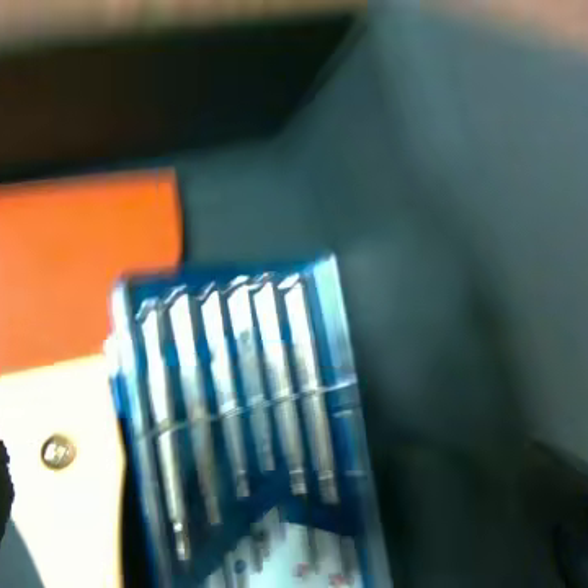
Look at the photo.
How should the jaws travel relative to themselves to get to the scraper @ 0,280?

left: 3.2 inches, then up: 0.2 inches, then forward: 3.1 inches

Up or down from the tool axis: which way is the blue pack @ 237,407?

down

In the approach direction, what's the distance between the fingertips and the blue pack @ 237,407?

approx. 2.9 inches

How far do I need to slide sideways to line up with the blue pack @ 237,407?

left: 0.3 inches

